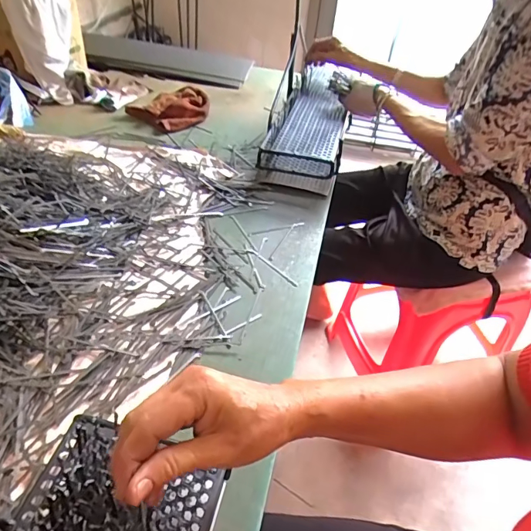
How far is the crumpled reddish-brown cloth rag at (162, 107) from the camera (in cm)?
107.1
